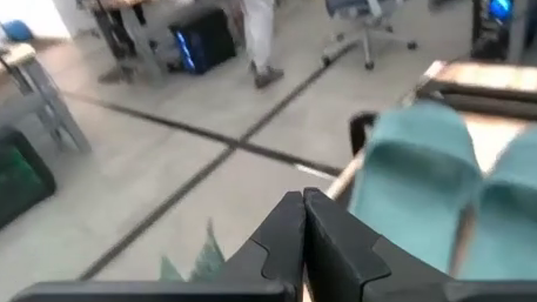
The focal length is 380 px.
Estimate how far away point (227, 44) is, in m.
3.63
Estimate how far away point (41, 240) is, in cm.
214.9
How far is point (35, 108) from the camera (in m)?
2.55
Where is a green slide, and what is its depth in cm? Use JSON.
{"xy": [418, 179], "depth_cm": 35.8}
